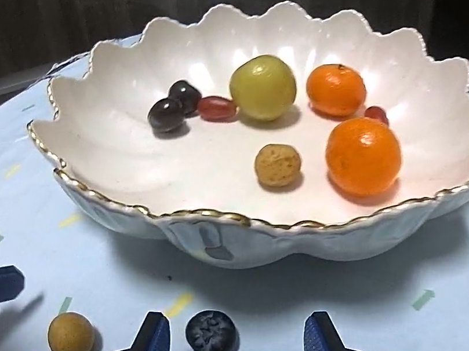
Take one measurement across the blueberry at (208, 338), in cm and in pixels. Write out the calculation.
Real size ~ 2.1 cm
Edge pixels: (192, 349), (233, 323)
Size in pixels = sqrt((233 - 192)**2 + (349 - 323)**2) = 49 px
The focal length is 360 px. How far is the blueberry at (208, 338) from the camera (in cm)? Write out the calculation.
Depth = focal length * real size / size in pixels = 360 * 2.1 / 49 = 15.4 cm
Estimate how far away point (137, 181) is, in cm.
21.4
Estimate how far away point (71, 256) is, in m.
0.190
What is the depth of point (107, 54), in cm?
24.9
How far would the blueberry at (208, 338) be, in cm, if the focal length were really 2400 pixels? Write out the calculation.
Depth = focal length * real size / size in pixels = 2400 * 2.1 / 49 = 102.9 cm
